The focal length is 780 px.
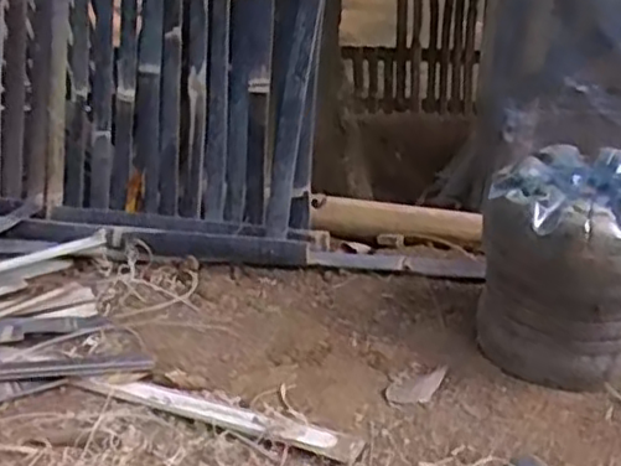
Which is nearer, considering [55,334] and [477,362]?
[477,362]

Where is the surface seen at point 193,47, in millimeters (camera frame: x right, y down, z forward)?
(-204, -324, 1359)

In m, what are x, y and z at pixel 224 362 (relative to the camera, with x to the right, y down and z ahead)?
(-0.119, 0.180, 1.078)

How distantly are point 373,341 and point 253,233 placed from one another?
0.33 metres

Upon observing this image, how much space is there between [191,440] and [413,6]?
4.642ft

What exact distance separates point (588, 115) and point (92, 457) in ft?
3.12

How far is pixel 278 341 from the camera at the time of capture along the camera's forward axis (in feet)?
3.64

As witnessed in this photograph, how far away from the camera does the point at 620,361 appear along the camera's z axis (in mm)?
947

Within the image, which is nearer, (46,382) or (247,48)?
(46,382)

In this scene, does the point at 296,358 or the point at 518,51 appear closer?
the point at 296,358

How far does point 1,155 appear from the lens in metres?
1.52

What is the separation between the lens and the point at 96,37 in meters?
1.44

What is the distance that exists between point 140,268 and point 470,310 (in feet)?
1.80

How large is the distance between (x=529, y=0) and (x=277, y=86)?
1.506ft

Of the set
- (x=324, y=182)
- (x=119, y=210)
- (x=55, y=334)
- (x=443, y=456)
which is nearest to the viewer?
(x=443, y=456)

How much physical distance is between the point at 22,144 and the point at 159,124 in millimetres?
317

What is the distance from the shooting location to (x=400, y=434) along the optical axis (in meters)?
0.93

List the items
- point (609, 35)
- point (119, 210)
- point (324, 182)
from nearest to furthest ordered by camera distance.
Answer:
1. point (609, 35)
2. point (119, 210)
3. point (324, 182)

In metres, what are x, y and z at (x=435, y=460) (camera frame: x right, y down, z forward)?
(0.145, 0.263, 0.896)

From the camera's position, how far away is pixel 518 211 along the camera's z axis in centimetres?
91.3

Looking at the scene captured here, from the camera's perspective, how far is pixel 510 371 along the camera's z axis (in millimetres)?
1000

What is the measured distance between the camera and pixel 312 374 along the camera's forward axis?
104.8cm

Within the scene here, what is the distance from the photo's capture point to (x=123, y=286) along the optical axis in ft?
4.12
